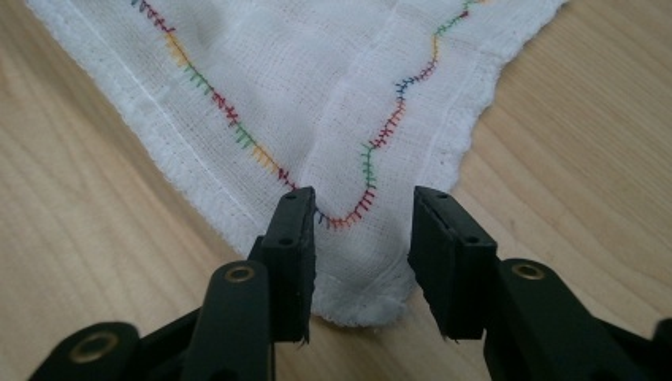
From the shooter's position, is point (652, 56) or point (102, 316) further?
point (652, 56)

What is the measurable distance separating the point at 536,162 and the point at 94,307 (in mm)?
161

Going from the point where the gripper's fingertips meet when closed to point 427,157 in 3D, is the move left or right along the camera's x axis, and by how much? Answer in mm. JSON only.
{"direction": "right", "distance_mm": 21}

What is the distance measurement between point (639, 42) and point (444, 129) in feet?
0.432

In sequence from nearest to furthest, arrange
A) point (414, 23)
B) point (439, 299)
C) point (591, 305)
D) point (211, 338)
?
point (211, 338) → point (439, 299) → point (591, 305) → point (414, 23)

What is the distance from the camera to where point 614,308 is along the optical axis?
0.394 feet

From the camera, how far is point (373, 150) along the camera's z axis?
10.8 cm

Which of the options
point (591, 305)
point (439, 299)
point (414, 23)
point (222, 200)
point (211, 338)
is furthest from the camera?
point (414, 23)

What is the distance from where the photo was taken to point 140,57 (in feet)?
0.343

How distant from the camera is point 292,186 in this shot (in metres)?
0.100

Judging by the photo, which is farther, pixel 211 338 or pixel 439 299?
pixel 439 299

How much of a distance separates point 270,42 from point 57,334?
0.112m

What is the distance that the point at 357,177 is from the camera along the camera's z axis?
10.1 cm

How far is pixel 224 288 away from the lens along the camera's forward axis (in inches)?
2.40

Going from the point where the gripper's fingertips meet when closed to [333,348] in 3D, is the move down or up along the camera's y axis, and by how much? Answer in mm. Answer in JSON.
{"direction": "down", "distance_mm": 40}

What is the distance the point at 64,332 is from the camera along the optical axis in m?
0.097

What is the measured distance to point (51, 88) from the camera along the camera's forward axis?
0.402 feet

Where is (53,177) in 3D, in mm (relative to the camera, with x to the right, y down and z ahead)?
(-92, -4, 112)

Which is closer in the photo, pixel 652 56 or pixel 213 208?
pixel 213 208

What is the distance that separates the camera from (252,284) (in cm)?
6.2

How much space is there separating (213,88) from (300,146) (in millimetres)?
33

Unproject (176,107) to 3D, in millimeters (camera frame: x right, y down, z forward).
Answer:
(-47, -24, 101)

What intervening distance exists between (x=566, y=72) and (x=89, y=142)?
196 mm

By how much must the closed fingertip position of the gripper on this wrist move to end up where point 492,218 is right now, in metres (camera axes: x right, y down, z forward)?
(0.049, 0.004, 0.014)

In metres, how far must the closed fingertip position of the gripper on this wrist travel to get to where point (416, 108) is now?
0.041

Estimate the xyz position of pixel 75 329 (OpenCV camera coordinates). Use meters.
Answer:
(-0.074, 0.040, 0.098)

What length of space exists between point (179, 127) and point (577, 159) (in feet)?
0.488
